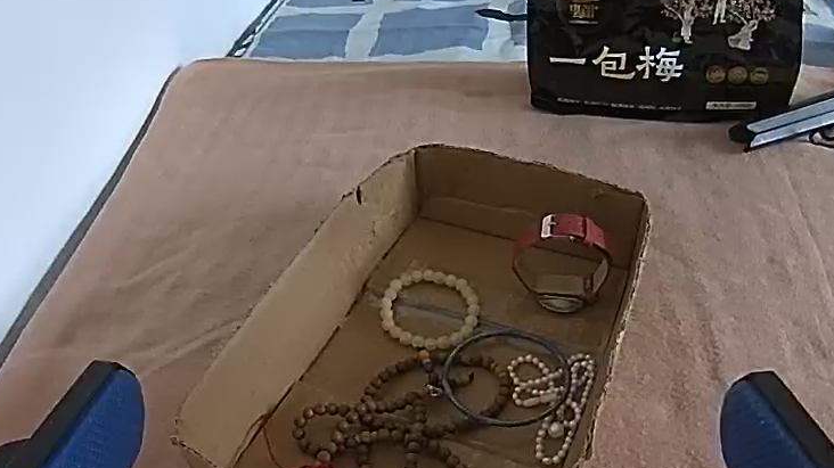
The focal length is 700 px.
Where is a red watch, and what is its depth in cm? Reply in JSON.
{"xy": [565, 284], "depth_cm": 40.5}
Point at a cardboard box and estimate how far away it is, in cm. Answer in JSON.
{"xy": [311, 341], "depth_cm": 39.5}
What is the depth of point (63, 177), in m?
0.501
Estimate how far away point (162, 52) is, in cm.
65.5
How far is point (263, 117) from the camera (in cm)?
62.2
